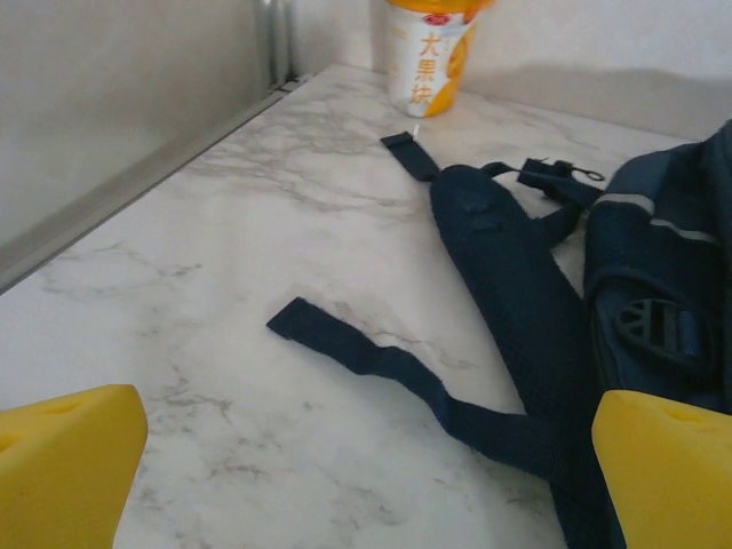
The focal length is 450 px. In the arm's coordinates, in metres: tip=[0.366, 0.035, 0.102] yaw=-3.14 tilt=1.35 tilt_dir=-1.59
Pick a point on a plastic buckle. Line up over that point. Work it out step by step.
Plastic buckle: at (669, 332)
Going straight down, the gripper lands at: (350, 546)
Gap right in the image ≈ 0.120 m
Gap up in the image ≈ 0.063 m
Image right, in the arm's axes = (cos(yaw), sin(yaw)) = (cos(-3.14), sin(-3.14)) = (-1.000, -0.002)
Image up, in the arm's axes = (-sin(yaw), cos(yaw)) = (0.002, -1.000)
Move = gap right · image right + gap up · image up = 0.120 · (-1.000, -0.002) + 0.063 · (0.002, -1.000) = (-0.120, -0.063) m
Target = tip + move = (0.366, 0.035) + (-0.120, -0.063) = (0.246, -0.028) m
Distance to move = √((-0.120)² + (-0.063)²) = 0.136 m
Lined up to begin with (within 0.02 m)? 0.136 ≥ 0.02, so no
